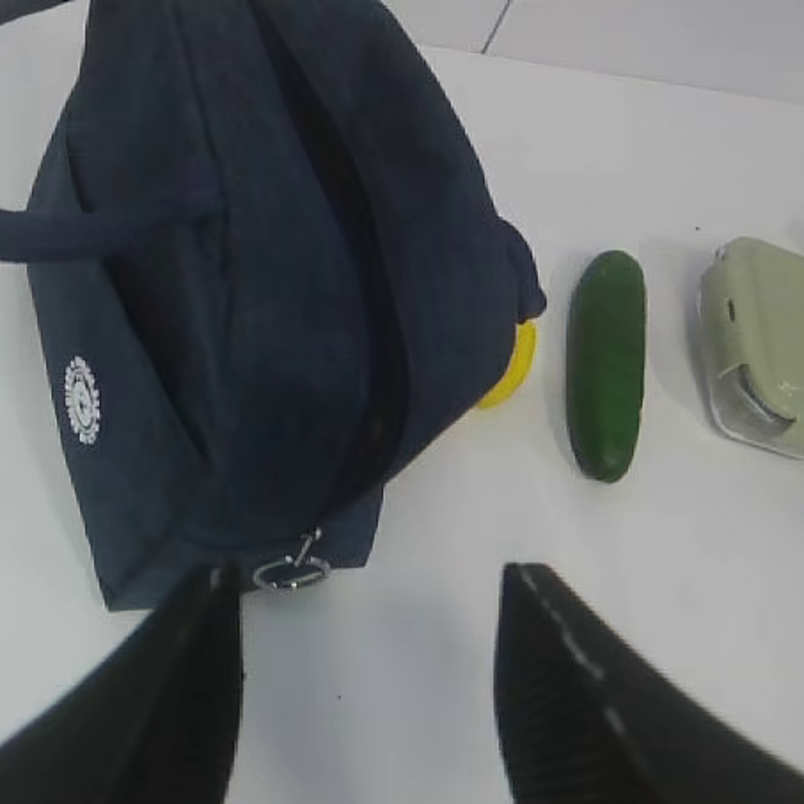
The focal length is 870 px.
Question: Which way, left or right, would I slide the gripper in a photo edit to move it toward the cucumber seen at (613, 430)?
Answer: right

Question: Which way should a virtual pan shift the view, left or right, so that the bag seen at (274, 403) drifts toward the centre?
Answer: left

Question: Suppose the image is mirrored across its horizontal midline. Is the bag seen at (274, 403) then left or right of centre?
Answer: left

Question: To centre the cucumber seen at (613, 430) in the shot, which way should the camera pan, right or left?
Answer: right

